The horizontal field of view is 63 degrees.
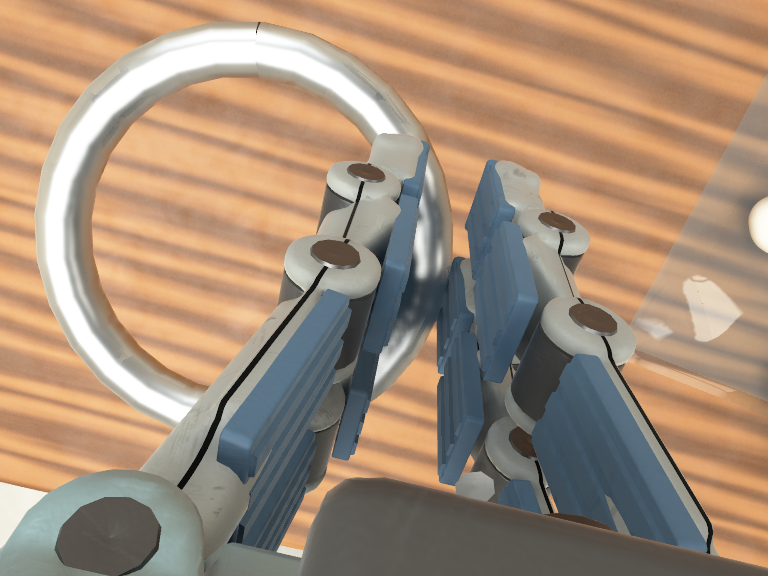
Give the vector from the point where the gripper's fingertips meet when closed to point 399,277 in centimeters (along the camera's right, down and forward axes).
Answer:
(-0.9, 0.2, -4.7)

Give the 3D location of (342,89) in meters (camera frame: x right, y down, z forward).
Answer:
(-0.010, -0.050, 0.159)

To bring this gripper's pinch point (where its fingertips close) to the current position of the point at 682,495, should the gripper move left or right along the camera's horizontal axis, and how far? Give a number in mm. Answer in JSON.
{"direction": "right", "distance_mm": 23}

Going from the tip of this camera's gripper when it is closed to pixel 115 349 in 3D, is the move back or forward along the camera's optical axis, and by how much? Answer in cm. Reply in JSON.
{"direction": "forward", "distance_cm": 2.2}

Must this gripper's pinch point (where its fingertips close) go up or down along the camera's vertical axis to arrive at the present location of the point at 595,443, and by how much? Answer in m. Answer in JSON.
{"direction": "down", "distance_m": 0.024}

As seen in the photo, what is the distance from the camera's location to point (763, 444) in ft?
1.937

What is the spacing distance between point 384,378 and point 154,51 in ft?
0.336

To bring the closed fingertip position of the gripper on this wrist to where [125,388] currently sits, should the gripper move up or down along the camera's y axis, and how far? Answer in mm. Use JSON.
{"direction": "down", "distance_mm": 31}

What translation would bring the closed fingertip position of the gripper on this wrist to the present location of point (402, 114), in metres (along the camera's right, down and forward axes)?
(-0.006, -0.040, 0.011)

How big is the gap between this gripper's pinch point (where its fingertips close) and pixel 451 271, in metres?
0.018

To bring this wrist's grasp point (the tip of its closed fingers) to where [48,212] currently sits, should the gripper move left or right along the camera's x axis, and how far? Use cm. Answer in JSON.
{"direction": "left", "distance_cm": 9.9}

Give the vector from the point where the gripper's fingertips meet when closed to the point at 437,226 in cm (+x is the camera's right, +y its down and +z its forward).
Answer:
(0.3, -1.2, 1.3)

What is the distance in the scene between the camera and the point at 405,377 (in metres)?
0.577

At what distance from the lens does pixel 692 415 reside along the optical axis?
0.583 metres

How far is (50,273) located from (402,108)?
4.04 inches

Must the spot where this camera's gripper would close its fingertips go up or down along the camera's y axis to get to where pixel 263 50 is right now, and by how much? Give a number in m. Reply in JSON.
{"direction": "up", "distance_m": 0.055}

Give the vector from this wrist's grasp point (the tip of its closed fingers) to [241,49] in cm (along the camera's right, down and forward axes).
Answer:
(-4.7, -5.6, 0.9)

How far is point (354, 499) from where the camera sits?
0.105ft

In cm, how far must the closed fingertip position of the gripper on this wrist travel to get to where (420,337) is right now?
2.5
